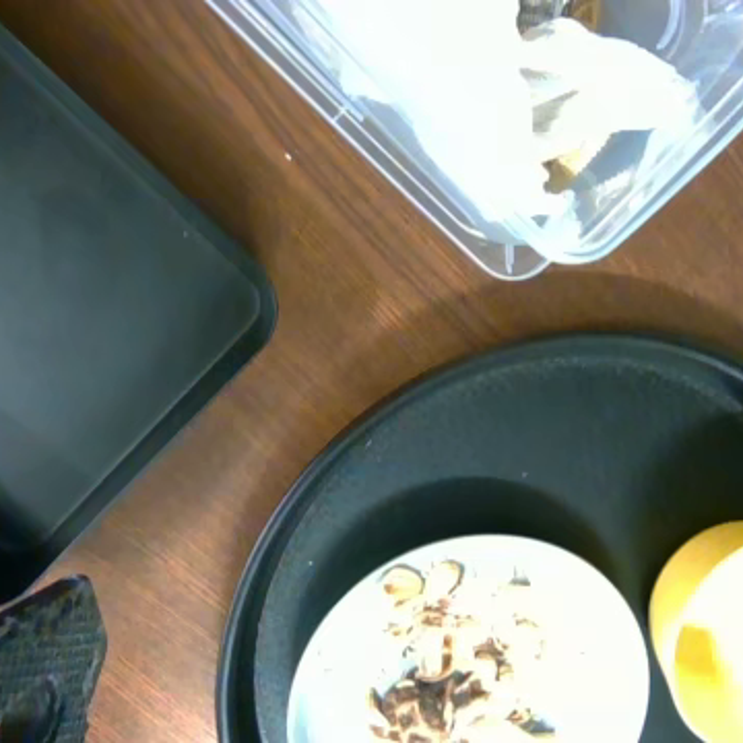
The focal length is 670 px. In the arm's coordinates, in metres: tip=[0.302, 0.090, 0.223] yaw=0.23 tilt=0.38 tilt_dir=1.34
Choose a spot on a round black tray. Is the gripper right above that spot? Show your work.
Round black tray: pixel (589, 442)
Spot straight below the gripper: (346, 386)
Offset right in the image ≈ 0.124 m
Offset up in the image ≈ -0.030 m
Image right, in the arm's axes = (cos(yaw), sin(yaw)) = (cos(0.23), sin(0.23)) = (0.974, 0.228)
Image up, in the arm's axes = (-sin(yaw), cos(yaw)) = (-0.228, 0.974)
Move = offset right · image right + offset up · image up = 0.124 · (0.974, 0.228) + (-0.030) · (-0.228, 0.974) = (0.128, -0.001) m
Goal = tip + move = (0.302, 0.090) + (0.128, -0.001) = (0.430, 0.089) m
Distance to move = √(0.128² + (-0.001)²) = 0.128 m
Lined up (within 0.02 m)? 0.128 ≥ 0.02, so no
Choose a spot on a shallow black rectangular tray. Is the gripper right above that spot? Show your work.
Shallow black rectangular tray: pixel (25, 310)
Spot straight below the gripper: (346, 386)
Offset right in the image ≈ -0.140 m
Offset up in the image ≈ 0.036 m
Image right, in the arm's axes = (cos(yaw), sin(yaw)) = (cos(0.23), sin(0.23)) = (0.974, 0.228)
Image up, in the arm's axes = (-sin(yaw), cos(yaw)) = (-0.228, 0.974)
Move = offset right · image right + offset up · image up = -0.140 · (0.974, 0.228) + 0.036 · (-0.228, 0.974) = (-0.145, 0.003) m
Goal = tip + move = (0.302, 0.090) + (-0.145, 0.003) = (0.157, 0.093) m
Distance to move = √((-0.145)² + 0.003²) = 0.145 m
Lined up (within 0.02 m)? 0.145 ≥ 0.02, so no
